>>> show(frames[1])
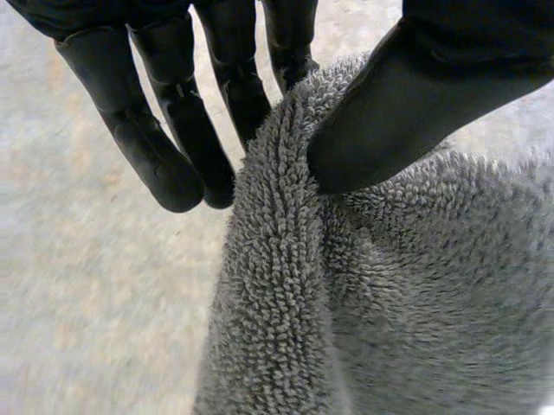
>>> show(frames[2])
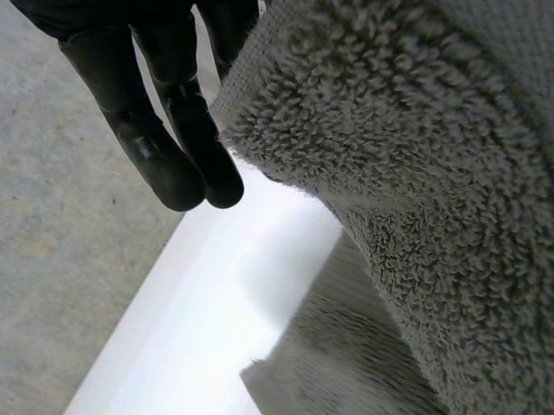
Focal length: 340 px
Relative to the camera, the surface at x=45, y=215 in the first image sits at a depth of 54.8 centimetres.
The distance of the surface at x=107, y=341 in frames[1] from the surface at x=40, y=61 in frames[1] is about 48.5 centimetres.
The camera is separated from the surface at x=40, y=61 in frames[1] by 57.3 centimetres.
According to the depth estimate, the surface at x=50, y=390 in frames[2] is 46.5 centimetres from the camera.
